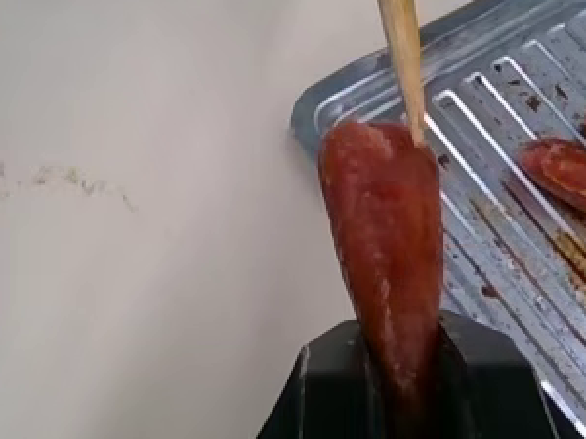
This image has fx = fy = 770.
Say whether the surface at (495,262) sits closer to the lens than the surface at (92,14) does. yes
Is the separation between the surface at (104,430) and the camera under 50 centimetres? yes
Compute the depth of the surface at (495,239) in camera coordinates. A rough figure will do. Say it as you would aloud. twenty-three centimetres
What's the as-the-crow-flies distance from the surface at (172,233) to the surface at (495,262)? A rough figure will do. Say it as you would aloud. ten centimetres
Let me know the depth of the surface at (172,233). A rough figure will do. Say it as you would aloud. twenty-five centimetres
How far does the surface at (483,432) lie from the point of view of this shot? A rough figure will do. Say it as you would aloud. six centimetres
